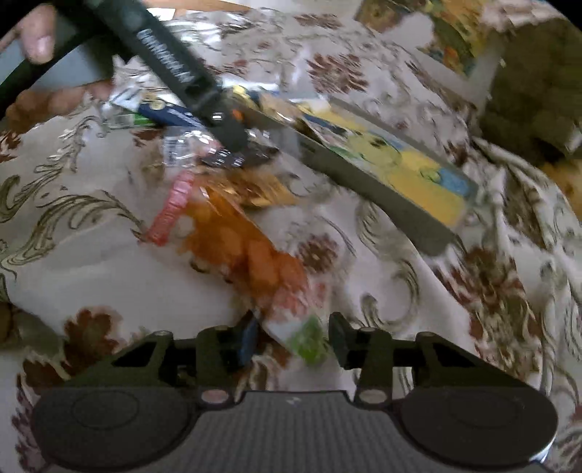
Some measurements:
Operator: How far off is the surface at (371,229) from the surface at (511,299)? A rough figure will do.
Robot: ~159mm
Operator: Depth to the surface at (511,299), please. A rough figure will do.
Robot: Estimated at 193mm.
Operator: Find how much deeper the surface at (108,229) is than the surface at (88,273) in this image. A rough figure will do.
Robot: It's 20mm farther away.
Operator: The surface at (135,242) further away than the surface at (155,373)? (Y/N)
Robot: Y
